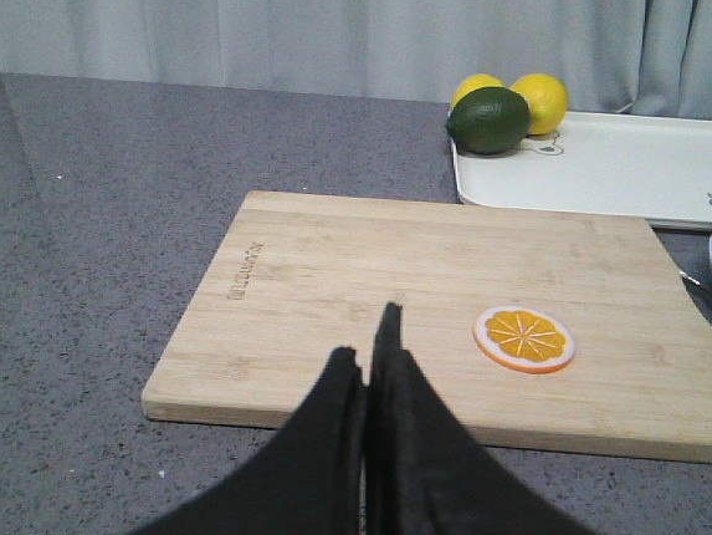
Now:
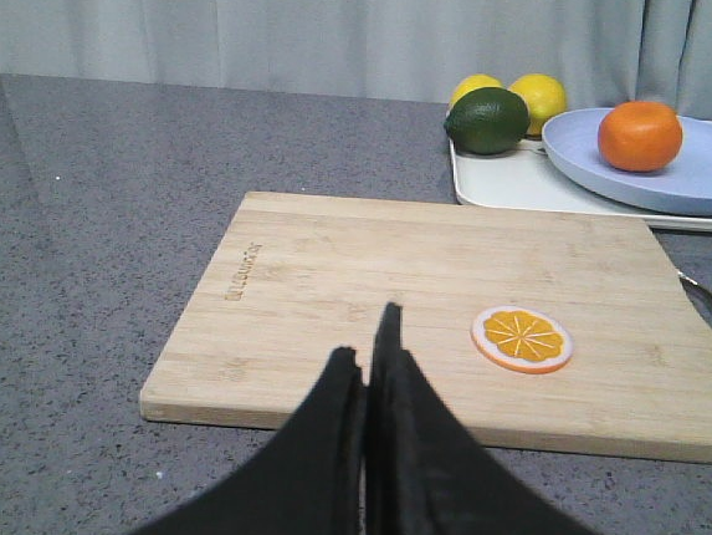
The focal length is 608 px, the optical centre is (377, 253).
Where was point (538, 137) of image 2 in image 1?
[540, 137]
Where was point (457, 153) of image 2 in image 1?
[459, 153]
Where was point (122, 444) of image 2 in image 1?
[124, 443]
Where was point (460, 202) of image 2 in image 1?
[462, 201]
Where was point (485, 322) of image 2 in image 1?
[487, 322]
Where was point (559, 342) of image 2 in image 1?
[562, 342]
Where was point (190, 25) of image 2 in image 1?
[192, 24]
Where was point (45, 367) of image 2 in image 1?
[47, 366]
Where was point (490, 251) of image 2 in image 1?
[492, 251]
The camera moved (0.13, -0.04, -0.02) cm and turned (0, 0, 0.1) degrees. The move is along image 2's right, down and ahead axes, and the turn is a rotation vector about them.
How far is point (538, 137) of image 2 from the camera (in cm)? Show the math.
Same point in image 1: (540, 137)
Lens distortion: small
Corrected for the turn = (540, 137) rotated by (0, 0, -0.1) degrees = (540, 137)
Parallax in x = 540 - 538 = 2 px, too small to triangulate
Depth ~ 68.8 cm
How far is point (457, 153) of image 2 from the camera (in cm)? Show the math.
Same point in image 1: (459, 153)
Lens distortion: small
Corrected for the turn = (459, 153) rotated by (0, 0, -0.1) degrees = (459, 153)
Parallax in x = 459 - 457 = 2 px, too small to triangulate
Depth ~ 63.9 cm
